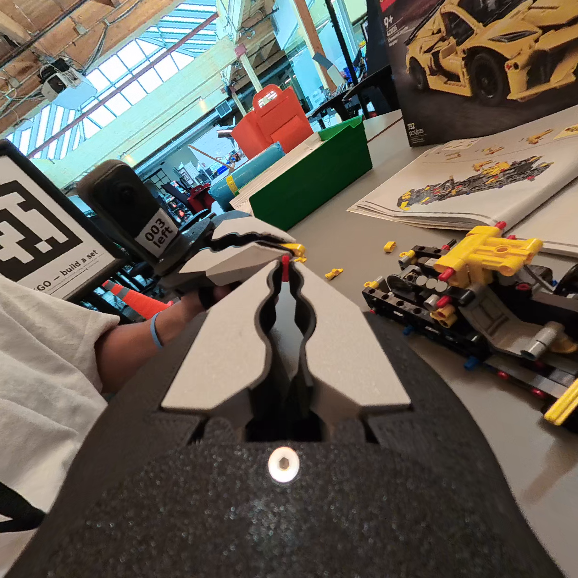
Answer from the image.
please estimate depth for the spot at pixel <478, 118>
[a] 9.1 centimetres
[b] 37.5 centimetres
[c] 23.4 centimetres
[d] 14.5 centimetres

b

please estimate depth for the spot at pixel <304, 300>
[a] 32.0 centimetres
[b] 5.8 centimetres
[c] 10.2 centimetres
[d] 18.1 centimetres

c

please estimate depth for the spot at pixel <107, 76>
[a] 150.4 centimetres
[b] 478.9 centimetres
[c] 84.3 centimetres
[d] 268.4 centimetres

b

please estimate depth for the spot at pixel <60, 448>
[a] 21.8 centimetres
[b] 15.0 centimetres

a

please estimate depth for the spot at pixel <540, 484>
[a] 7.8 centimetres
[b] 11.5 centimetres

b

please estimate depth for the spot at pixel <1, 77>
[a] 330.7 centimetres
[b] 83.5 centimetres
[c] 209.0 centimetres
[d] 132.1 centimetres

a

